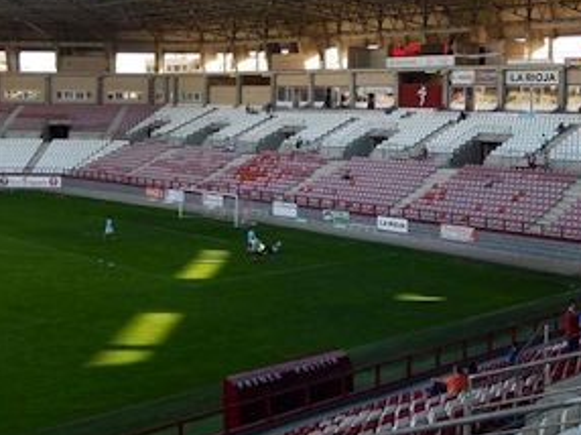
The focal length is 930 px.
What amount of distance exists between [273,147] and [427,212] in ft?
64.3

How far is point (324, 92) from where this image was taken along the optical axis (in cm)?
6124

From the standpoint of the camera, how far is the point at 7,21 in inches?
2685

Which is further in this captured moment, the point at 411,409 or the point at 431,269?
the point at 431,269

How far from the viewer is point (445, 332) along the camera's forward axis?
22848 millimetres

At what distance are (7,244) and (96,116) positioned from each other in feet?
116

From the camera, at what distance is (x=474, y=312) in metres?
25.2

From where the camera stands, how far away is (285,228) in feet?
134

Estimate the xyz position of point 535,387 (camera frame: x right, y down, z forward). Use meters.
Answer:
(3.52, 2.44, 13.31)

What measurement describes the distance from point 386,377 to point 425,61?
122 feet

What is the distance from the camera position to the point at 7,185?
58.6 meters

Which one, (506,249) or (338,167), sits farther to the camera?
(338,167)

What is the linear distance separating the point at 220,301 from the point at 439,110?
1182 inches

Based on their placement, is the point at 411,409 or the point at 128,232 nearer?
the point at 411,409

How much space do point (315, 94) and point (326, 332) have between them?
40.2 metres

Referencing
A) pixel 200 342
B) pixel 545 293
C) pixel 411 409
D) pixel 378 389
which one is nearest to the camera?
pixel 411 409

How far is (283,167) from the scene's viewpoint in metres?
50.8

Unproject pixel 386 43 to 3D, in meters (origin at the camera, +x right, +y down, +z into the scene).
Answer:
(6.52, -11.73, 61.89)

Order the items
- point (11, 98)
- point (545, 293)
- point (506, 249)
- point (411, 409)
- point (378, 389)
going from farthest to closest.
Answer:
point (11, 98) → point (506, 249) → point (545, 293) → point (378, 389) → point (411, 409)

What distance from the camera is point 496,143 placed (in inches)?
1901

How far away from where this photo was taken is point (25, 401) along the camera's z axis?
17687 mm

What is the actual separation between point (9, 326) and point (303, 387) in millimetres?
10038

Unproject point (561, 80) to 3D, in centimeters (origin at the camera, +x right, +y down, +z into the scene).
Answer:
(1438, -726, 4819)
